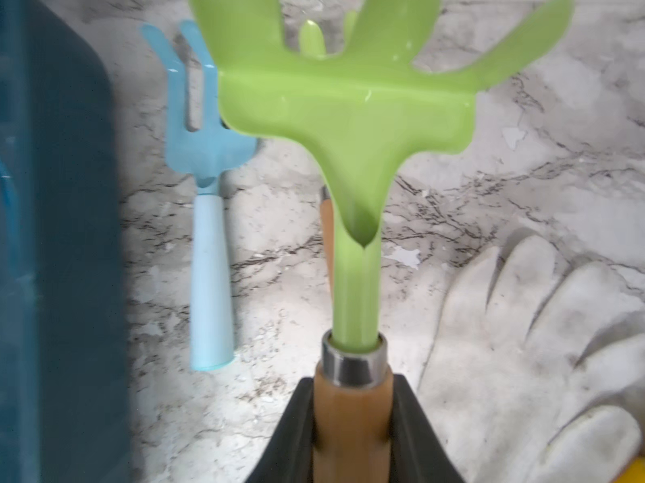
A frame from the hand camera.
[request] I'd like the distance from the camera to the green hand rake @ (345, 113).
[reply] about 7.2cm
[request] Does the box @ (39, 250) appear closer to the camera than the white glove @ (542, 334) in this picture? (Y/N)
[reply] Y
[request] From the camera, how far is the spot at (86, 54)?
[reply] about 17.6cm
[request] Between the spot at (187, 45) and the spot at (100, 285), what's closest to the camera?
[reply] the spot at (100, 285)
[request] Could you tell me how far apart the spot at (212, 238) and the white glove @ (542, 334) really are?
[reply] about 21.4cm
